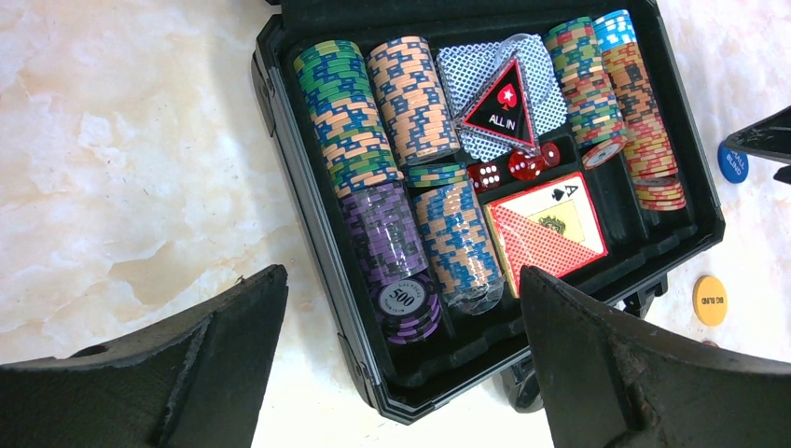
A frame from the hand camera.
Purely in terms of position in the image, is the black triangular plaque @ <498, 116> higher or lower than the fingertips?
The black triangular plaque @ <498, 116> is higher in the image.
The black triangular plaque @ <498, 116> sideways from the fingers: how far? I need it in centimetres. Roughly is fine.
Roughly 6 centimetres right.
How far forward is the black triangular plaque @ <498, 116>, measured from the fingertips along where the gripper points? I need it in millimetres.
141 millimetres more.
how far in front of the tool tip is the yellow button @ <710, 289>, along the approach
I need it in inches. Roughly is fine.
Approximately 5 inches.
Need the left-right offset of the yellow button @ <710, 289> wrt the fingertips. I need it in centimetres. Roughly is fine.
I'd say 30 centimetres right.
